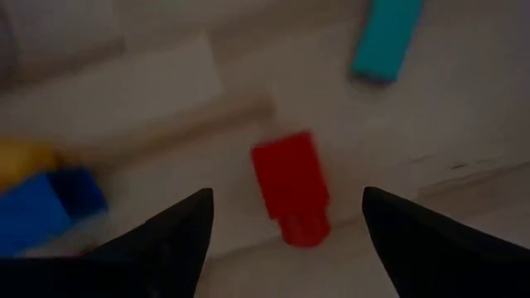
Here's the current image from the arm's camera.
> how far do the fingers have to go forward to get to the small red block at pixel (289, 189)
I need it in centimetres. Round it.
2 centimetres.
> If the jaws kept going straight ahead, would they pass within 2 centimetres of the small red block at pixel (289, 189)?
Yes.
